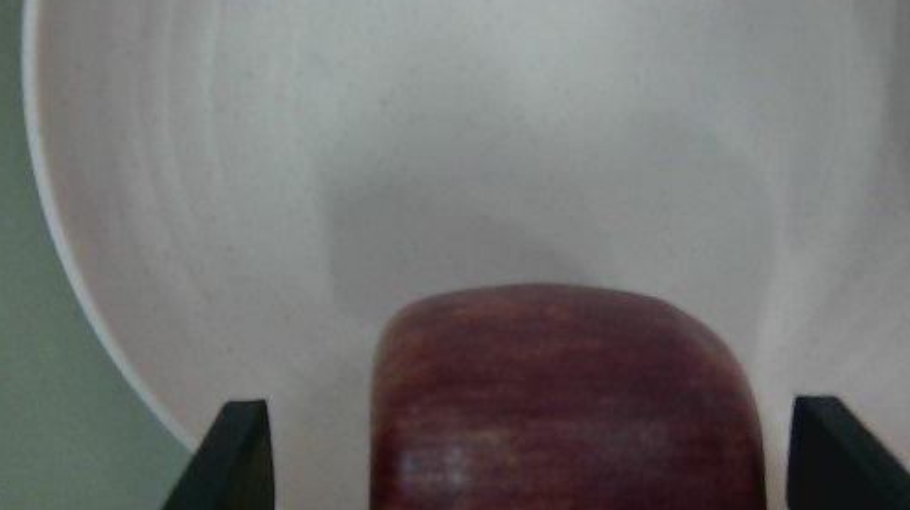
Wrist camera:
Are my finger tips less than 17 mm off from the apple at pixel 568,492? no
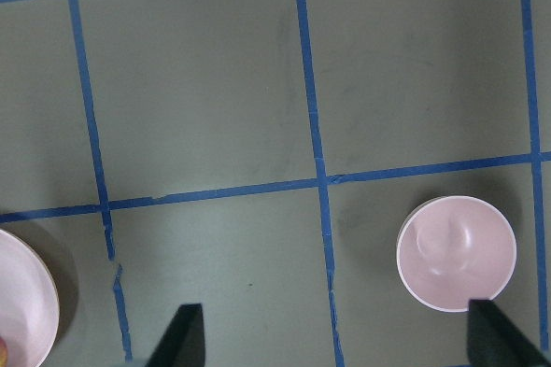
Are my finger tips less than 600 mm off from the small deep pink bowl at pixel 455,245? yes
